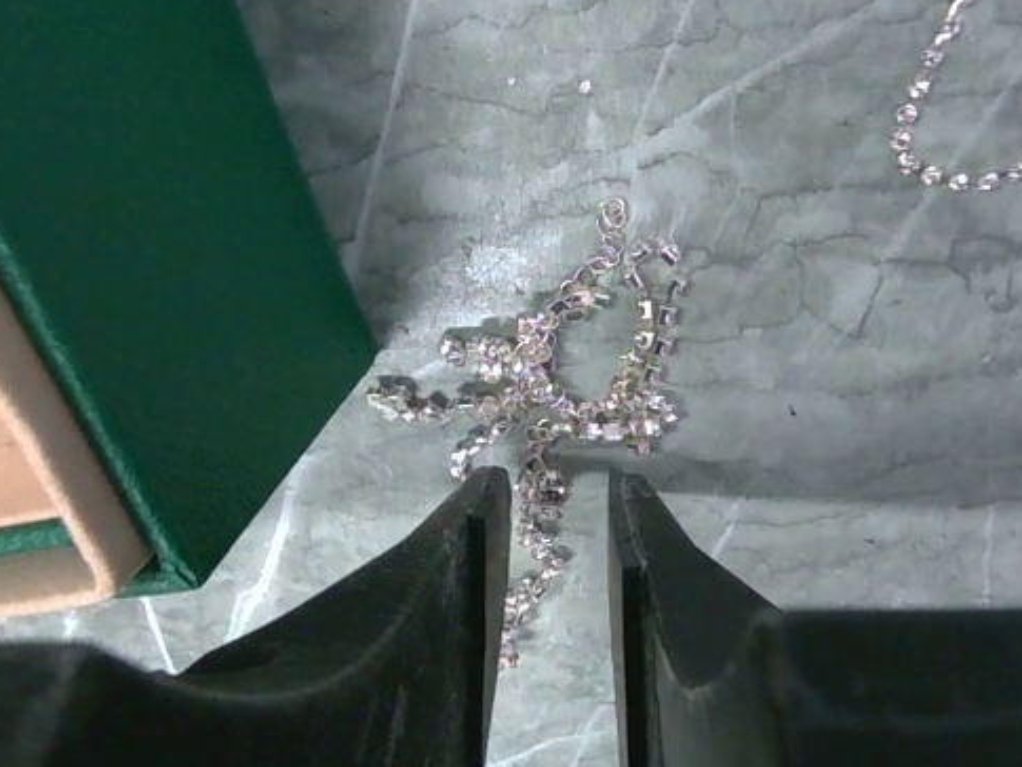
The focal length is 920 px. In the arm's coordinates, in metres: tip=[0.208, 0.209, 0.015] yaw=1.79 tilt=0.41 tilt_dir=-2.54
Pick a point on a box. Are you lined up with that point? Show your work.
Box: pixel (28, 340)
Going straight down, the gripper lands at: (569, 461)
Error right in the image ≈ -0.041 m
Error up in the image ≈ 0.048 m
Image right, in the arm's axes = (cos(yaw), sin(yaw)) = (cos(1.79), sin(1.79)) = (-0.217, 0.976)
Image up, in the arm's axes = (-sin(yaw), cos(yaw)) = (-0.976, -0.217)
Move = error right × image right + error up × image up = -0.041 × (-0.217, 0.976) + 0.048 × (-0.976, -0.217) = (-0.038, -0.050) m
Goal = tip + move = (0.208, 0.209) + (-0.038, -0.050) = (0.170, 0.159) m
Length of the move = √((-0.038)² + (-0.050)²) = 0.063 m
Lined up (within 0.02 m)? 0.063 ≥ 0.02, so no
